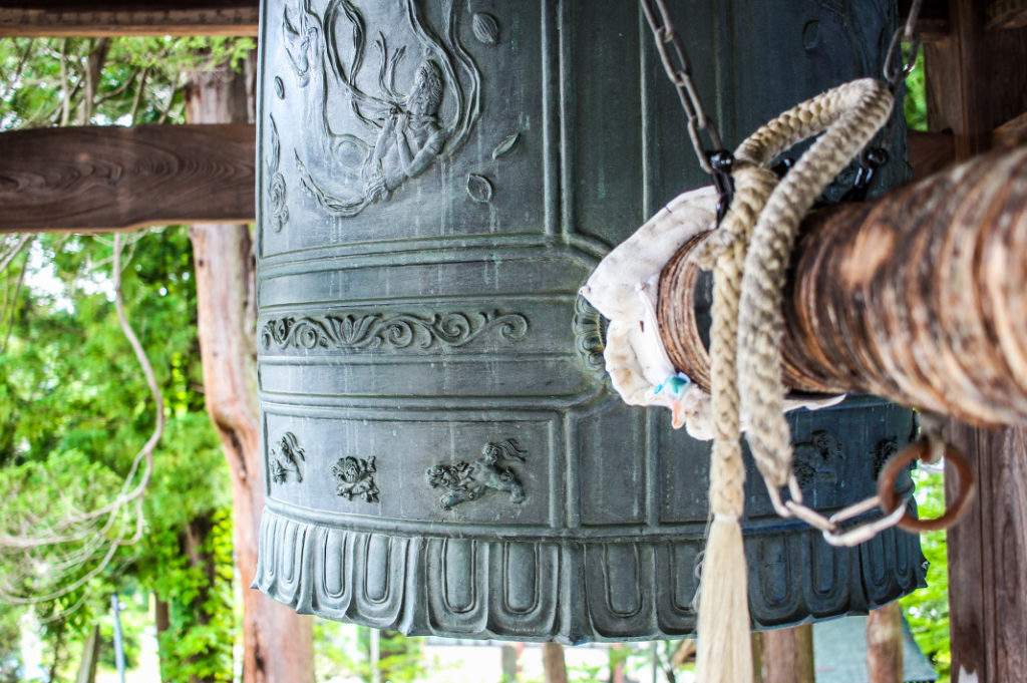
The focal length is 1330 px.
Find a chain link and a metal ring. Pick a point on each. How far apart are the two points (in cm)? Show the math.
Chain link: at (837, 518), depth: about 140.3 cm
Metal ring: at (922, 454), depth: about 134.1 cm
Offset across the image: about 10.1 cm
Depth offset = 140.3 - 134.1 = 6.2 cm
Total distance = sqrt(offset across the image^2 + depth offset^2) = sqrt(10.1^2 + 6.2^2) = 11.9 cm
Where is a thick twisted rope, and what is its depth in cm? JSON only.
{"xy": [759, 338], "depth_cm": 134.1}
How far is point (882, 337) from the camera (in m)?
1.242
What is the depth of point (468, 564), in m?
2.009
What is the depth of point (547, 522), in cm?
199.5
